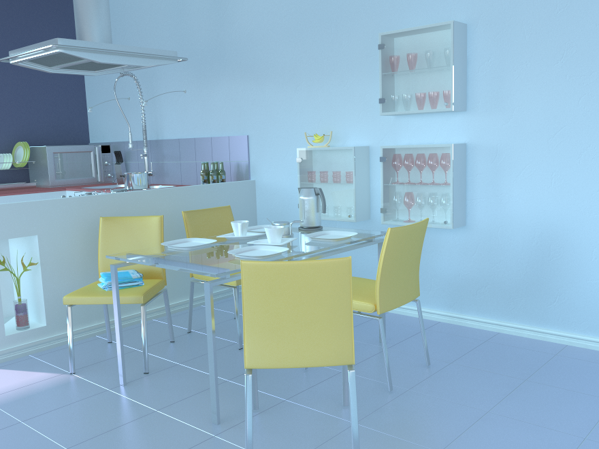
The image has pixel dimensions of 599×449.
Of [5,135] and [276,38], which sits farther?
[5,135]

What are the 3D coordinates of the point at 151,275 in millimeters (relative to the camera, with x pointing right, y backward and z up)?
(-780, -3178, -267)

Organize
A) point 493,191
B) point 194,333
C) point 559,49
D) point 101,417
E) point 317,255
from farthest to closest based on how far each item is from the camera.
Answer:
1. point 194,333
2. point 493,191
3. point 559,49
4. point 317,255
5. point 101,417

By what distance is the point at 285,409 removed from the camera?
2406 mm

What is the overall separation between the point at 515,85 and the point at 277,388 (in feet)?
6.25

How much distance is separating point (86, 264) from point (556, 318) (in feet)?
8.33

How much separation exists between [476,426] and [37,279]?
2.34 meters

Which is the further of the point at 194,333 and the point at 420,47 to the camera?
the point at 194,333

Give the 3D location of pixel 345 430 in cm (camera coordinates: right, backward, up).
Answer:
(17, -221, -76)

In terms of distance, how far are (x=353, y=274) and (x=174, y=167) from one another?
189 cm

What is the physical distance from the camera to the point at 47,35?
212 inches

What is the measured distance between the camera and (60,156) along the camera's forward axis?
515 cm

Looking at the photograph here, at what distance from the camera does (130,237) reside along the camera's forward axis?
10.5ft

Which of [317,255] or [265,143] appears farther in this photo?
[265,143]

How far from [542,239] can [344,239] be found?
104cm

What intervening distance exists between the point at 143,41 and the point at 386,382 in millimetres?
3644

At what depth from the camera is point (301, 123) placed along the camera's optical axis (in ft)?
13.2

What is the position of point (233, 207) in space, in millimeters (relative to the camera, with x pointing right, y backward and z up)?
(-463, -4211, 116)

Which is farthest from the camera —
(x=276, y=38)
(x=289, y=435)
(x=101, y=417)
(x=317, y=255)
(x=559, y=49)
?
(x=276, y=38)

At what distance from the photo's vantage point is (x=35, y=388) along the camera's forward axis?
8.87 feet

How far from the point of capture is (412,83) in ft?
10.7

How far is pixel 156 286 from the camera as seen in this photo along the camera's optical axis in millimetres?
3015

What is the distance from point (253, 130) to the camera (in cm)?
431
